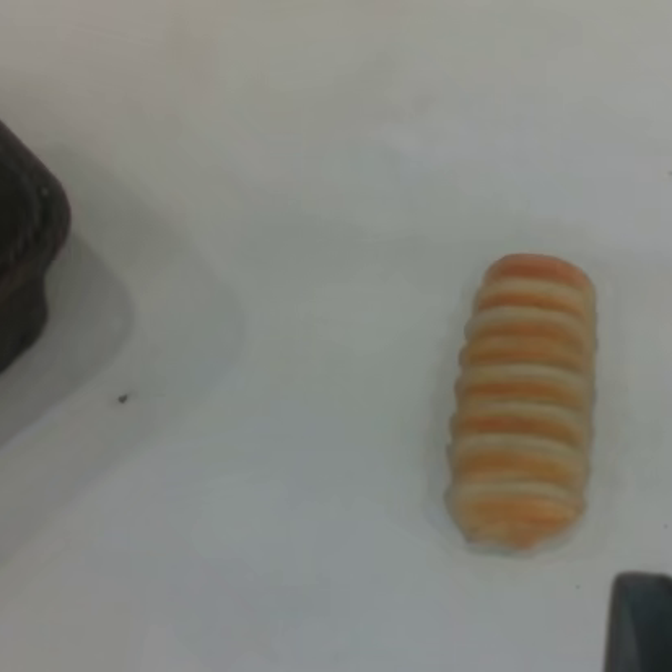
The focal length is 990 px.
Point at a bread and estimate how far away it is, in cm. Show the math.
Position in the image: (523, 402)
Edge pixels: (512, 551), (534, 254)
Size in the image = sqrt((534 - 512)^2 + (551 - 254)^2) = 298 px
Actual size: about 14.4 cm
Depth = focal length * actual size / size in the image = 990 * 14.4 / 298 = 47.8 cm
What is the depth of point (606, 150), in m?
0.552
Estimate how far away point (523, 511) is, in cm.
42.0
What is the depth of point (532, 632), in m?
0.431
